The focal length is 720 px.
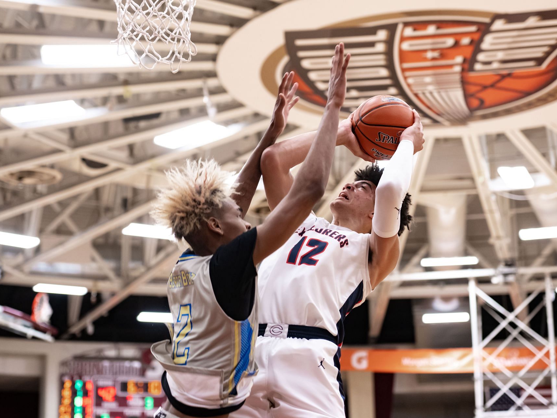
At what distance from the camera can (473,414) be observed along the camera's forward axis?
21.8 meters

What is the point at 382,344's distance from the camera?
21.3m

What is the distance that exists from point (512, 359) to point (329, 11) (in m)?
11.9

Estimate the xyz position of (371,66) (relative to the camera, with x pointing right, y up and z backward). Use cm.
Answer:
(114, 175, -887)

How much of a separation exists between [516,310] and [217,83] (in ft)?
37.2

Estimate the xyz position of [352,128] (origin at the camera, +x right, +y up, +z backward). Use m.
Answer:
(0.41, 0.44, -4.00)

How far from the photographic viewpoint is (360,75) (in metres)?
9.12

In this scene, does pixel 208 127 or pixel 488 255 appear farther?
pixel 488 255

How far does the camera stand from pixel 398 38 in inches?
325

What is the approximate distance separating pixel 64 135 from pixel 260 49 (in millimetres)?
4202

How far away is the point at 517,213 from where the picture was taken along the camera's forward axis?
17775 mm

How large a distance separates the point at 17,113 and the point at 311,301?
25.7 ft

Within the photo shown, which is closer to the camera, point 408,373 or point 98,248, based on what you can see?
point 98,248

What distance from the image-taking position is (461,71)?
8.83 m

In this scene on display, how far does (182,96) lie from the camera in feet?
32.9

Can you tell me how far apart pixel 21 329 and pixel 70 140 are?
682cm

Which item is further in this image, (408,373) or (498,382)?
(408,373)

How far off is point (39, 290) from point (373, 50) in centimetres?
1220

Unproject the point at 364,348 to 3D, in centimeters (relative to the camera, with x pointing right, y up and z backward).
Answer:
(235, -381, -1974)

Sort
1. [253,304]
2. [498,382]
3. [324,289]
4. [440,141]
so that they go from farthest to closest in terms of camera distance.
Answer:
[498,382] → [440,141] → [324,289] → [253,304]

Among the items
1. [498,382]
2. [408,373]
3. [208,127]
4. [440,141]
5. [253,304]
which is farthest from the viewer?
[408,373]

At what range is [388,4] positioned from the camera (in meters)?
7.56

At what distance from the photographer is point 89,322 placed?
1835cm
